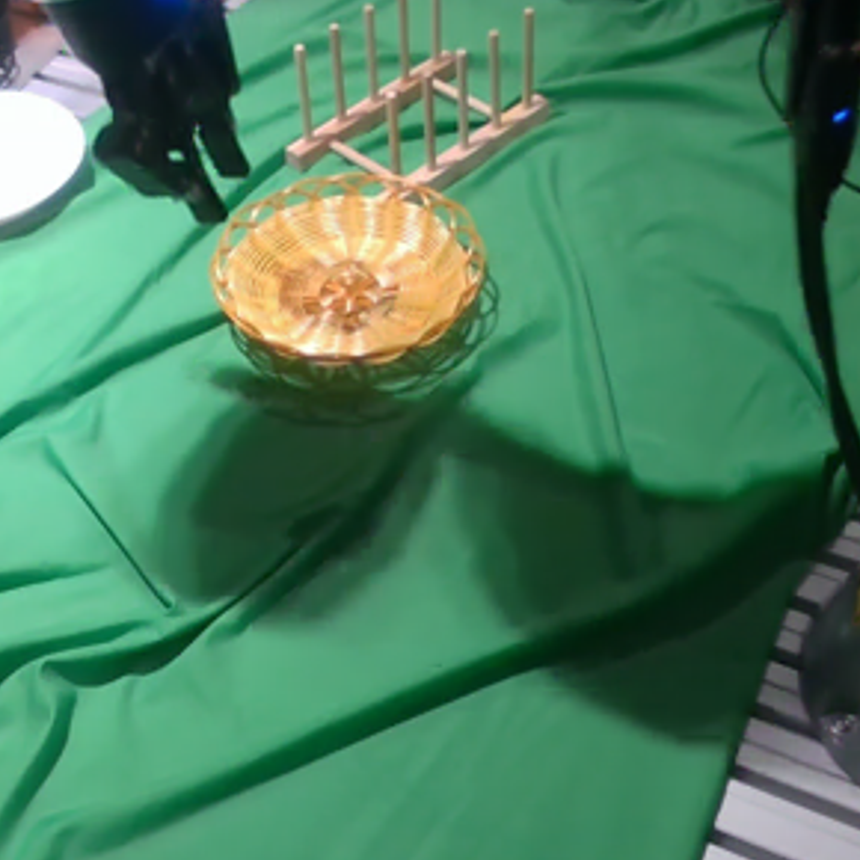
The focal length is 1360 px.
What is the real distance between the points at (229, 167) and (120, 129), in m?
0.12
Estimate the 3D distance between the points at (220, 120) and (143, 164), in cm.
9.2
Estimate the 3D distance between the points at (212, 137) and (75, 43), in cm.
12.8
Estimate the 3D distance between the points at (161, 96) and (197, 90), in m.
0.05
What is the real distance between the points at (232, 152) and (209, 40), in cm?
6.9
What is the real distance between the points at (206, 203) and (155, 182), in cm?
4.1
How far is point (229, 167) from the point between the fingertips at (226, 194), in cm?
2.1
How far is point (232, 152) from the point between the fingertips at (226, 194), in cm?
2.6
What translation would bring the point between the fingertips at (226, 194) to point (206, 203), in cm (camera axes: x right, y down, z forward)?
-0.9, 1.1, -3.1
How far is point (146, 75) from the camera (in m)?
0.75
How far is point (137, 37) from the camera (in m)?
0.72
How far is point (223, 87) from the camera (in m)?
0.83
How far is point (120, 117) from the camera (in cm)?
74.5
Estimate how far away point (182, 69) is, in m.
0.78
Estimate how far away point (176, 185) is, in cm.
77.9
